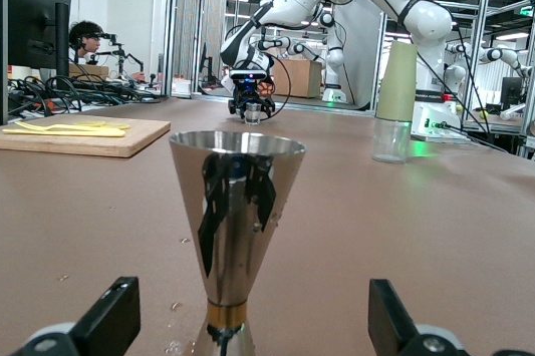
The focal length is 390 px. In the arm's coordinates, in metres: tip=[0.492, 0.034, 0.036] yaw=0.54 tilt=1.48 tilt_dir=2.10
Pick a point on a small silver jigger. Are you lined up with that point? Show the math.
Small silver jigger: pixel (235, 174)
Going straight down, the gripper lands at: (252, 331)
Offset right in the image ≈ -0.009 m
Offset up in the image ≈ -0.025 m (measured parallel to the ground, though from here the point appears above the landing spot)
Image right, in the arm's axes = (cos(yaw), sin(yaw)) = (cos(0.54), sin(0.54)) = (0.858, 0.514)
Image up, in the arm's axes = (-sin(yaw), cos(yaw)) = (-0.514, 0.858)
Move = offset right × image right + offset up × image up = -0.009 × (0.858, 0.514) + (-0.025) × (-0.514, 0.858) = (0.005, -0.026) m
Target = tip + move = (0.492, 0.034) + (0.005, -0.026) = (0.497, 0.008) m
Length of the move = √(0.005² + (-0.026)²) = 0.026 m
Lined up (within 0.02 m)? 0.026 ≥ 0.02, so no
